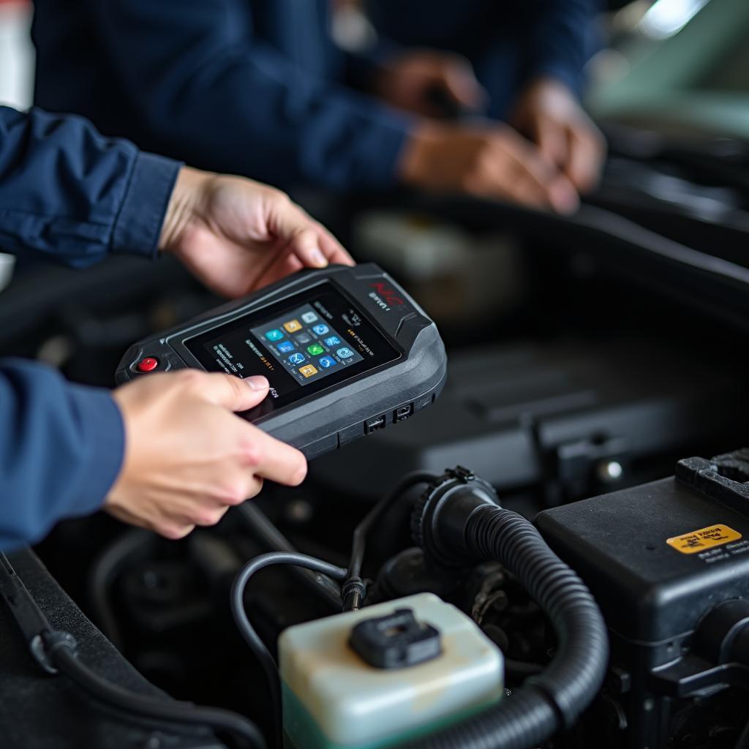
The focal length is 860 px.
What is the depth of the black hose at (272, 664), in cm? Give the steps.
Opposite edges: (344, 568), (275, 745)
Physical size ≈ 13.0 cm
Size in the image = sqrt((344 - 275)^2 + (745 - 568)^2) = 190 px
Distance = focal length * physical size / size in the image = 860 * 13.0 / 190 = 58.8 cm
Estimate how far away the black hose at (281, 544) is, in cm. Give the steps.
Opposite edges: (240, 505), (341, 605)
Physical size ≈ 13.4 cm
Size in the image = sqrt((341 - 240)^2 + (605 - 505)^2) = 142 px
Distance = focal length * physical size / size in the image = 860 * 13.4 / 142 = 81.2 cm
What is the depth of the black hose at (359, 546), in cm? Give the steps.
Opposite edges: (429, 472), (344, 611)
Physical size ≈ 13.5 cm
Size in the image = sqrt((429 - 344)^2 + (611 - 472)^2) = 163 px
Distance = focal length * physical size / size in the image = 860 * 13.5 / 163 = 71.2 cm
